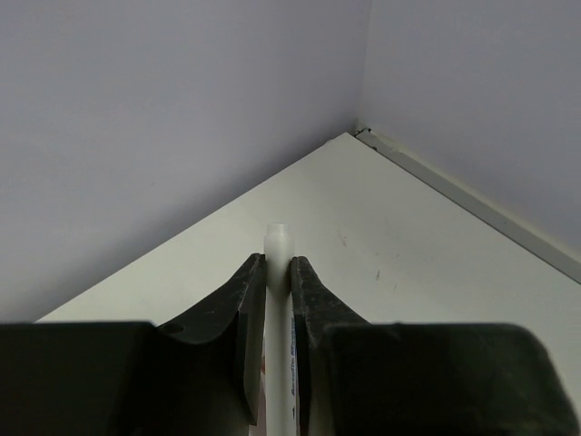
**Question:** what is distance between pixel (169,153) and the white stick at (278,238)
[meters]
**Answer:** About 0.24 meters.

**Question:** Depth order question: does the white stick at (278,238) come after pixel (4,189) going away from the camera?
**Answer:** No.

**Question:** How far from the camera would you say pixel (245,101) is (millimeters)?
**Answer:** About 373 millimeters.

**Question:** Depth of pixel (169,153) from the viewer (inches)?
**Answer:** About 14 inches.

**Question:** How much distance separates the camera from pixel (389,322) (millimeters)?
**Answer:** About 323 millimeters.

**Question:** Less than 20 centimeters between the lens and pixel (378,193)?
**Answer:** No.

